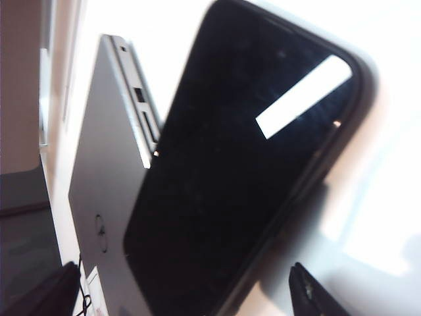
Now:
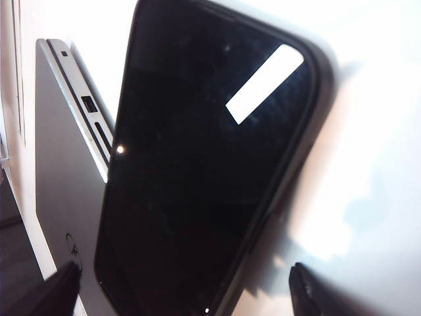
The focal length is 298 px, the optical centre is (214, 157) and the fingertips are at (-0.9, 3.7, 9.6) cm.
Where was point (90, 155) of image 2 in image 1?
[135, 142]
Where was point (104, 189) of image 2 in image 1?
[145, 172]
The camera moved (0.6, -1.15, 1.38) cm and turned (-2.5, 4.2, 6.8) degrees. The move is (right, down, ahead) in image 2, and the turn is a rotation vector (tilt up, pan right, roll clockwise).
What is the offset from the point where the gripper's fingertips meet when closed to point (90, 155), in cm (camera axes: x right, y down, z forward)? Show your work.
Match in image 1: (135, 142)
Lens distortion: small
With the camera's turn undone = (135, 142) rotated by (2.5, -4.2, -6.8) degrees = (109, 139)
Parallax in x = 109 − 90 = 19 px
Pixels from centre = 109 − 214 = -105 px
Depth = (focal length × move right − pixels from centre × move ahead) / parallax = (298 × 0.6 − (-105) × 1.38) / 19 = (178.8 − (-144.9)) / 19 = 323.7 / 19 = 17.0 cm
Right of the camera = (x − centre x) × depth / focal length = (90 − 214) × 17.0 / 298 = -7.1 cm
Down from the camera = (y − centre y) × depth / focal length = (155 − 157) × 17.0 / 298 = -0.1 cm
Offset = (right, down, depth) − fingertips = (-7.1, -0.1, 17.0) − (-0.9, 3.7, 9.6) = (-6.2, -3.8, 7.4) cm
Between the fingers? no
